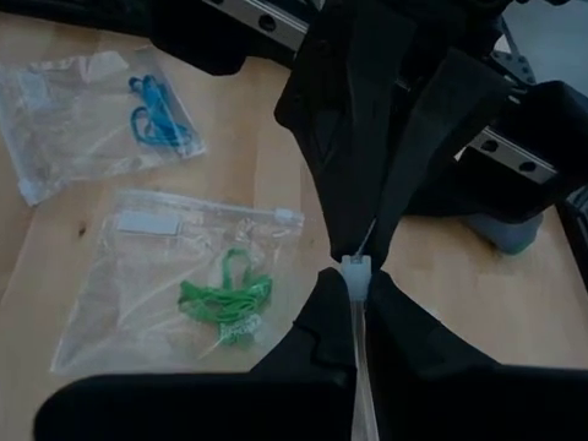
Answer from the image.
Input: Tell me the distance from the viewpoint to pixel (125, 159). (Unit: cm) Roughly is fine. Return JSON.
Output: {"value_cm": 36}
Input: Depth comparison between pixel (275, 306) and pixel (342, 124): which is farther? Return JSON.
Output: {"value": "pixel (275, 306)"}
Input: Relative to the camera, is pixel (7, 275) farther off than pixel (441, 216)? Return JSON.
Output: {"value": false}
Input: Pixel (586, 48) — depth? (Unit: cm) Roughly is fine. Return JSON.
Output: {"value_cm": 211}
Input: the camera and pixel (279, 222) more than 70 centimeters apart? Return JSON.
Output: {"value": false}
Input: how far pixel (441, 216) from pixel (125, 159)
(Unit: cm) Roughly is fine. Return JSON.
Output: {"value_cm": 30}
